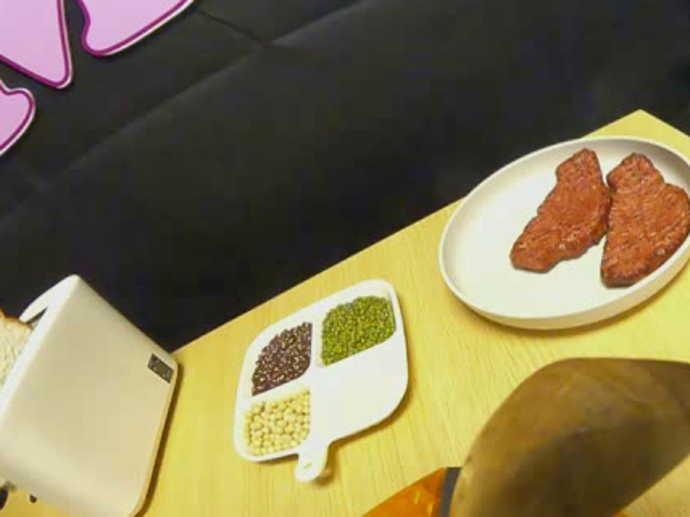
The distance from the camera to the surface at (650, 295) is 28 centimeters.
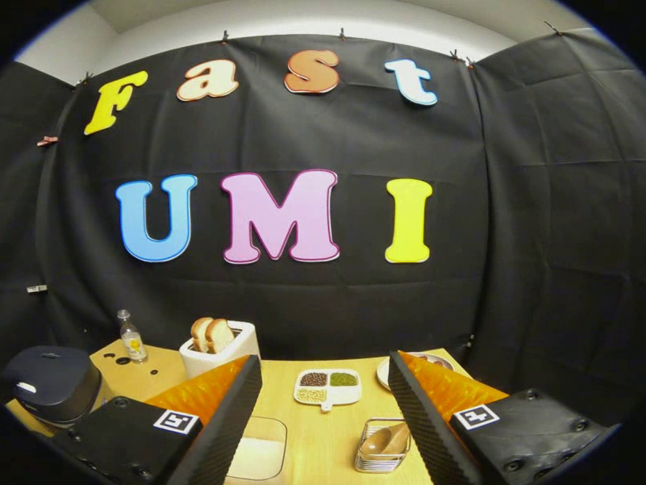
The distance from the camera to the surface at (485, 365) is 78 centimeters.
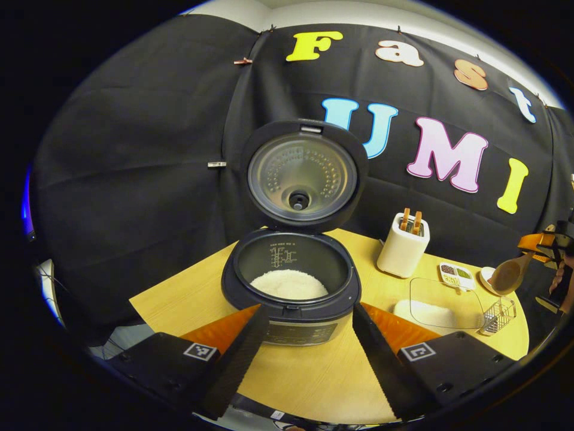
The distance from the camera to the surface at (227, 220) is 107 centimeters.
